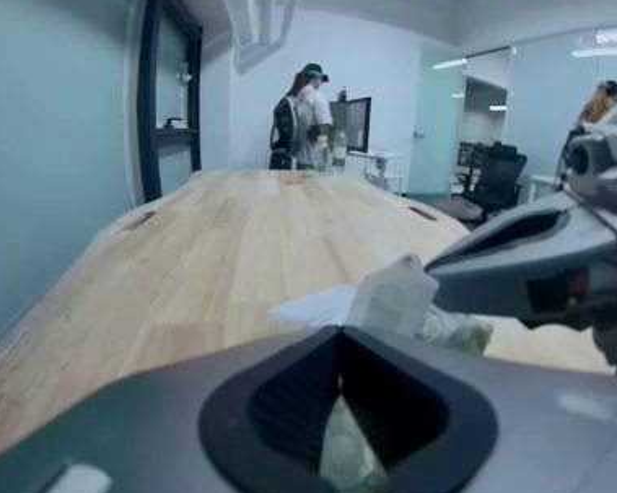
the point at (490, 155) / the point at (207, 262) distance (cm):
321.4
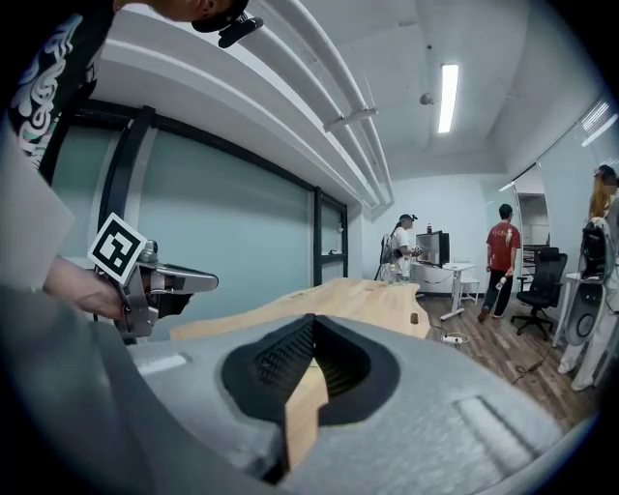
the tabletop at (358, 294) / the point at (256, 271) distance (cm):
78.4
